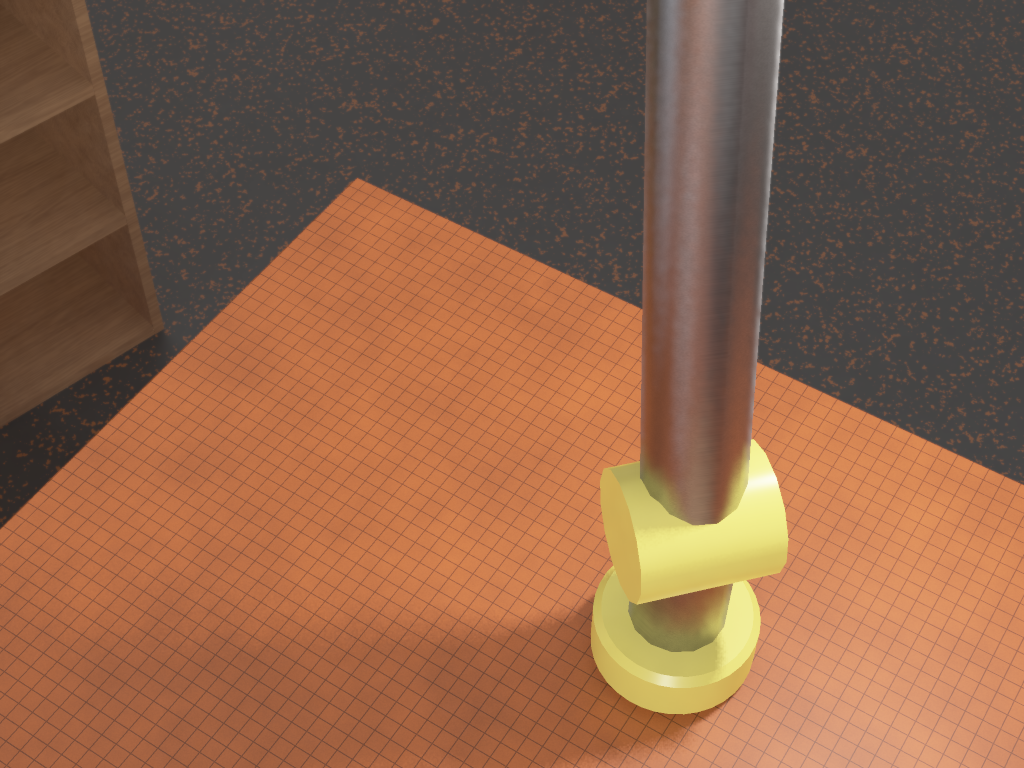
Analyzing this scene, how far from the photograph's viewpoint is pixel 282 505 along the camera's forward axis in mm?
899

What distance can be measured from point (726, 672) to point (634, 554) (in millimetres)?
108

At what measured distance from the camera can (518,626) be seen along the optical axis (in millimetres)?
850

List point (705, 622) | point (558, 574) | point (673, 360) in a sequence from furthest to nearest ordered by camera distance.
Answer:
point (558, 574), point (705, 622), point (673, 360)

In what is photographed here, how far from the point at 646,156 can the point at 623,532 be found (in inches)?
7.77

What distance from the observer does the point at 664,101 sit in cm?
59.3

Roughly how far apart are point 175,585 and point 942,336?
128.5 centimetres

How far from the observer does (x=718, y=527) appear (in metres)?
0.725

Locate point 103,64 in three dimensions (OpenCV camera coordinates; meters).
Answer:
(-0.569, -0.445, 2.244)

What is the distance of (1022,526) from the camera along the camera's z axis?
2.930 ft

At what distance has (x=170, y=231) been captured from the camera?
2037mm

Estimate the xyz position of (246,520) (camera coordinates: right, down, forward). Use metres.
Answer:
(-0.147, 0.076, 0.892)

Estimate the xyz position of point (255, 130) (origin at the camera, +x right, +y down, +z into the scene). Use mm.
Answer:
(-344, -340, 2159)

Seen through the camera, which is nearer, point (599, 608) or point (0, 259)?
point (599, 608)

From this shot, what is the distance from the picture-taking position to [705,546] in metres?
0.725

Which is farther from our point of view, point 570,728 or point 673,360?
point 570,728

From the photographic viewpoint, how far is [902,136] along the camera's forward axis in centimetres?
215.9

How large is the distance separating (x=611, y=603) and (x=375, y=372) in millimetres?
227

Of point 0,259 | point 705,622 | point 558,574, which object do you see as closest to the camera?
point 705,622

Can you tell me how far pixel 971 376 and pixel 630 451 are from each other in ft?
3.536

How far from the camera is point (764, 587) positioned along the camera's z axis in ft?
2.843

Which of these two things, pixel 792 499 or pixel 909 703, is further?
pixel 792 499

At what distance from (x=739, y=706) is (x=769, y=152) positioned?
12.89 inches
